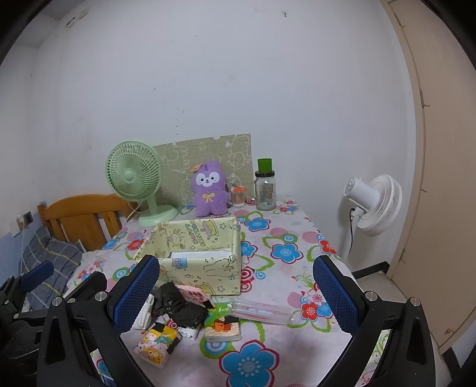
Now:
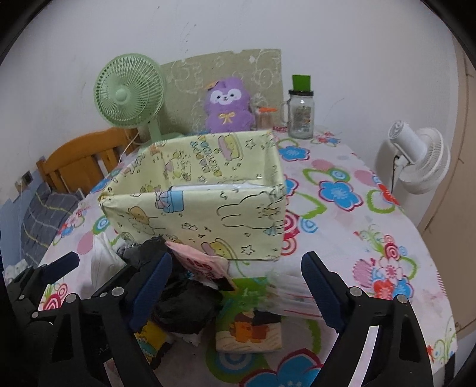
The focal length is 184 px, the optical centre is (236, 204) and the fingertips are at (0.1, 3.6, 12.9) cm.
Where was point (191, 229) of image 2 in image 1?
[190, 277]
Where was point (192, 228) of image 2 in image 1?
[191, 277]
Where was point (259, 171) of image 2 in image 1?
[229, 243]
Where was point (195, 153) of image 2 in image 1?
[188, 231]
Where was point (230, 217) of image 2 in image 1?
[209, 271]
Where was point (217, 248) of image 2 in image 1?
[204, 288]
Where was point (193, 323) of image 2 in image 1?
[192, 322]
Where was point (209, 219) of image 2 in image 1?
[199, 272]
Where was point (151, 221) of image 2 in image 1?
[168, 273]
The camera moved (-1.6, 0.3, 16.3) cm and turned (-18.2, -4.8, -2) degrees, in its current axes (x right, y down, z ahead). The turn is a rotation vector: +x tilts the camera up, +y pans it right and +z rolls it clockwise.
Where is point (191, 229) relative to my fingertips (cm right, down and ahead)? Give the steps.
Match in image 1: (190, 277)
Lens distortion: too large to triangulate
Depth ~ 17.1 cm
Right of the camera ~ -4.3 cm
Down from the camera ~ 2.5 cm
From the fingertips = (right, down, depth) - fingertips = (-4.3, 2.5, 17.1) - (0.1, 3.6, 12.9) = (-4.4, -1.1, 4.2) cm
Would closing now pinch that exact spot? no
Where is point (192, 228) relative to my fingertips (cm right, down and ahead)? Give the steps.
Match in image 1: (191, 277)
Lens distortion: too large to triangulate
Depth ~ 17.0 cm
Right of the camera = (x - centre x) * depth / focal length = (192 - 236) * 17.0 / 184 = -4.1 cm
Down from the camera = (y - centre y) * depth / focal length = (228 - 204) * 17.0 / 184 = 2.2 cm
From the fingertips = (right, down, depth) - fingertips = (-4.1, 2.2, 17.0) - (0.1, 3.6, 12.9) = (-4.2, -1.4, 4.1) cm
Would closing now pinch that exact spot? no
